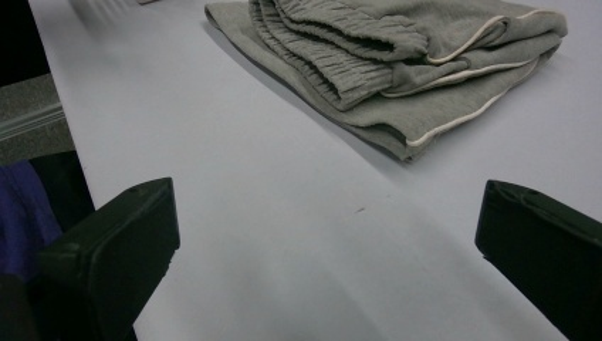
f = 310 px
depth of the spot at <510, 219>
Measure in centimeters. Round it. Answer: 8
Camera-wise, the shorts at <405, 64> or the spot at <538, 232>, which is closer? Answer: spot at <538, 232>
Is the distance from the camera to the spot at <399, 74> smaller than the distance from the camera to the spot at <335, 304>? Reply YES or NO. Answer: NO
Along the viewing direction, how far away is the spot at <146, 56> (centimeters)? Round it. Answer: 26
Which one is more in the foreground, the spot at <555, 142> or the spot at <557, 290>? Answer: spot at <557, 290>
What distance is there between the shorts at <405, 64> and the spot at <538, 232> (centimeters)? Round it. Answer: 15
How far from the spot at <146, 56> is the spot at <510, 219> (centimeters)? Round it. Answer: 28
